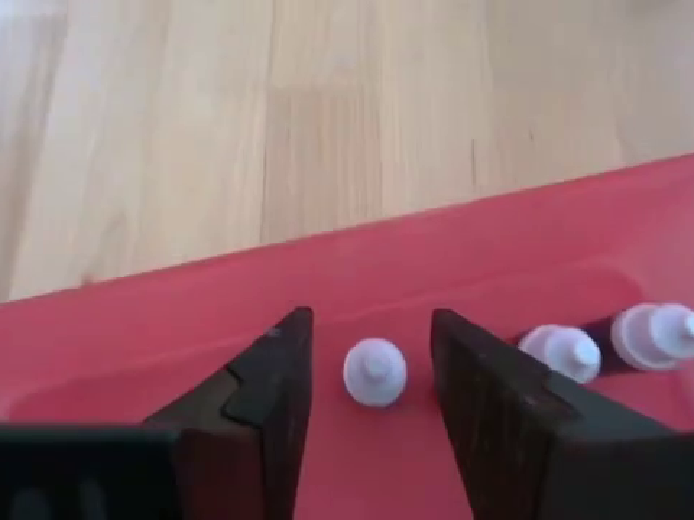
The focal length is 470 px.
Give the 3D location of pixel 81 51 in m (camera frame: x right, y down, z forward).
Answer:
(-0.119, -0.094, 0.205)

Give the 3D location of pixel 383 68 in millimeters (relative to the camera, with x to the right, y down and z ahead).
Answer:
(15, -81, 199)

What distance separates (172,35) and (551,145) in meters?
0.169

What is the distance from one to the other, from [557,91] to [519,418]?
17.0cm

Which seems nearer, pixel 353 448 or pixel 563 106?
pixel 353 448

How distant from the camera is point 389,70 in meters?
0.198

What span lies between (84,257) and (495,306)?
154 mm

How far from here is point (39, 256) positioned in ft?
0.576

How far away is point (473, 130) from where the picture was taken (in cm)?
18.9

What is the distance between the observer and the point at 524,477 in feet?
0.210

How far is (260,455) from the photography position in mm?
62

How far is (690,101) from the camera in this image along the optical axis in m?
0.191

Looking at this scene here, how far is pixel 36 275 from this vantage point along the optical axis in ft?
0.569

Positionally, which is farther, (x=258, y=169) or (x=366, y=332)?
(x=258, y=169)

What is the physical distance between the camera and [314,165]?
0.608 ft

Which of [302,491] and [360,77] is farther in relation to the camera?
[360,77]

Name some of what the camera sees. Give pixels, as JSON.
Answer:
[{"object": "red tray", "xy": [130, 347]}]

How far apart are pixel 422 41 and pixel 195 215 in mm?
122
